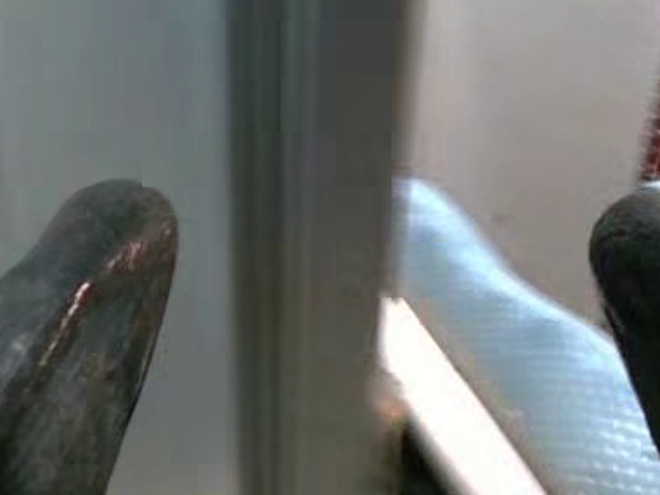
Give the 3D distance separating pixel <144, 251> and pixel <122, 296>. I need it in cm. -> About 0.9 centimetres.
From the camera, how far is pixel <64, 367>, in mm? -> About 65 millimetres.
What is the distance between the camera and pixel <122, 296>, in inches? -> About 3.1 inches.
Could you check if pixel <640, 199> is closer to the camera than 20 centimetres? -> Yes.
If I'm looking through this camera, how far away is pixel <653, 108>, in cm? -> About 70.6 centimetres.
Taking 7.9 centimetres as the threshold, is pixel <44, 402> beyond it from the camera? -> No.
